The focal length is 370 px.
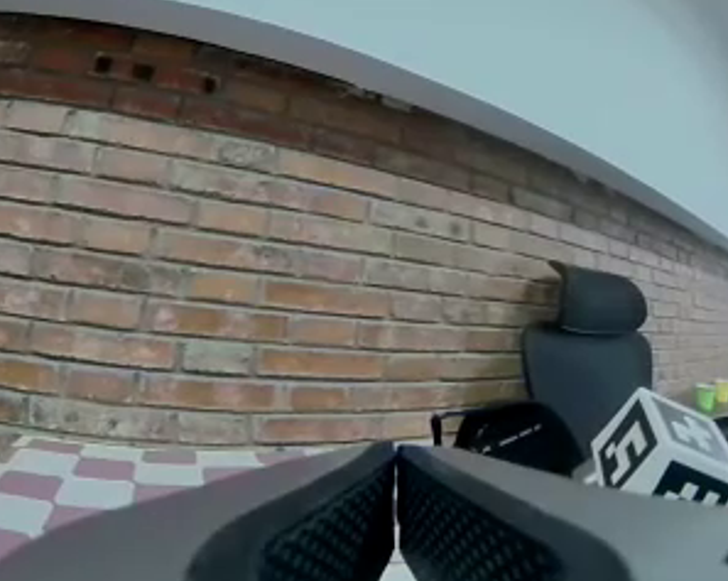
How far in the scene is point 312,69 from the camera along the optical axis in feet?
2.02

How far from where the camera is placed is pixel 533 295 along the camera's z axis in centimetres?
87.5

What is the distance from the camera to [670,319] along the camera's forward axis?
47.00 inches

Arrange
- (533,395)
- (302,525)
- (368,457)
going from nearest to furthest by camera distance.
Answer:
(302,525), (368,457), (533,395)

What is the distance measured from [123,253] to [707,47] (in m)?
2.78

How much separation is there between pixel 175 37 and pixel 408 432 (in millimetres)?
897

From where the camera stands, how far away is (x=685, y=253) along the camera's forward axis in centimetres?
126.4

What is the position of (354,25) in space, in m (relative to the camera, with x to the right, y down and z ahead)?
(-0.023, -0.456, 0.548)

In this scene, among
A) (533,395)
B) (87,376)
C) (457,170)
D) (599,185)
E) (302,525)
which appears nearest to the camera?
(302,525)

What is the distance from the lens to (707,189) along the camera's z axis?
3.680 feet

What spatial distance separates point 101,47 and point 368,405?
839mm

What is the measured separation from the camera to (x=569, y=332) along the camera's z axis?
0.75 meters

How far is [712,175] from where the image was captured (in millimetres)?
1160

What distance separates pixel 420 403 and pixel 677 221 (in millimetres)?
1273

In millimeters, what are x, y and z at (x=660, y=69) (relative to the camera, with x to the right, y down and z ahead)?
(1129, -835, 1017)

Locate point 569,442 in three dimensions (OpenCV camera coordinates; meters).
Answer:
(0.254, 0.195, 0.409)

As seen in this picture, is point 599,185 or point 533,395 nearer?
point 533,395

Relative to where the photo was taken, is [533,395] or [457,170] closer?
[533,395]

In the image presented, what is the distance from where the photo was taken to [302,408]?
2.154 ft

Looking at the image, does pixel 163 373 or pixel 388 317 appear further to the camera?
pixel 388 317

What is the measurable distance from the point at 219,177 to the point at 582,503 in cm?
66.1

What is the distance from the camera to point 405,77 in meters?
0.61

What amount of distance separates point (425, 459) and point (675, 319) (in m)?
1.67
